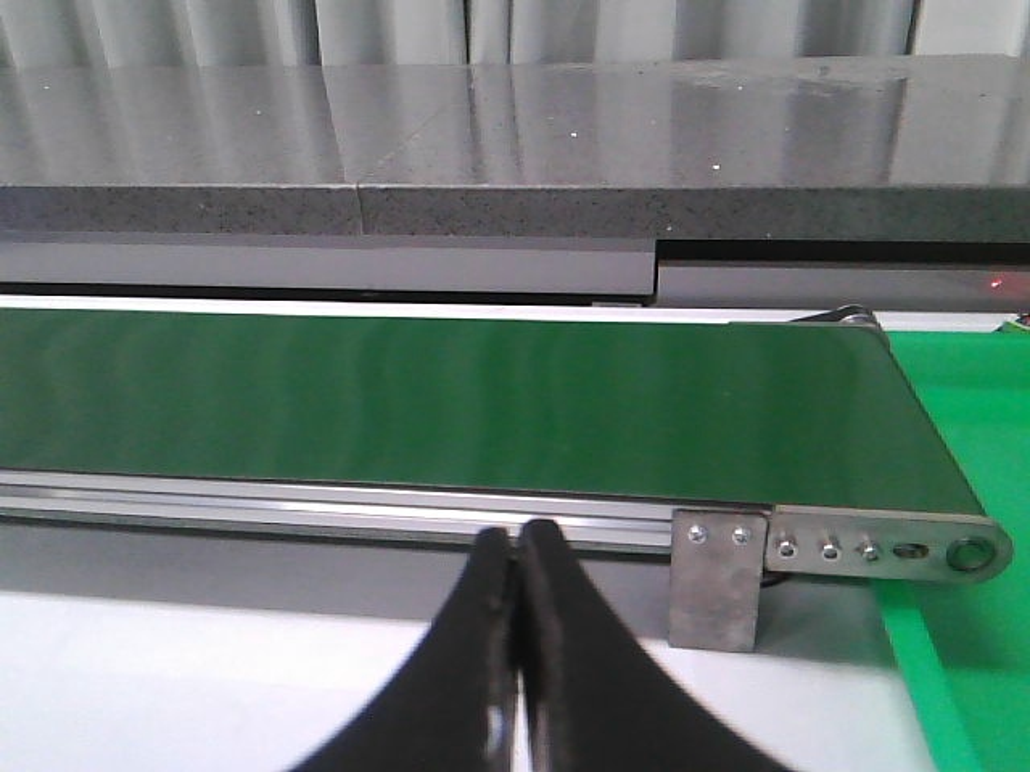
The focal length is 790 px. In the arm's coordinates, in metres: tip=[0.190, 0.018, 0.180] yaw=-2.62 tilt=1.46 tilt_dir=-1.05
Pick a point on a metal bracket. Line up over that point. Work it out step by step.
Metal bracket: pixel (716, 542)
Spot straight below the gripper: below the picture
Offset right in the picture ≈ 0.070 m
Offset up in the picture ≈ 0.141 m
Picture right, in the arm's axes = (cos(yaw), sin(yaw)) = (cos(-2.62), sin(-2.62)) = (-0.867, -0.498)
Picture up, in the arm's axes = (-sin(yaw), cos(yaw)) = (0.498, -0.867)
Move = offset right · picture right + offset up · picture up = 0.070 · (-0.867, -0.498) + 0.141 · (0.498, -0.867) = (0.010, -0.157) m
New position = tip + move = (0.190, 0.018) + (0.010, -0.157) = (0.200, -0.139) m
Length of the move = √(0.010² + (-0.157)²) = 0.157 m
Already lined up (within 0.02 m)? 0.157 ≥ 0.02, so no
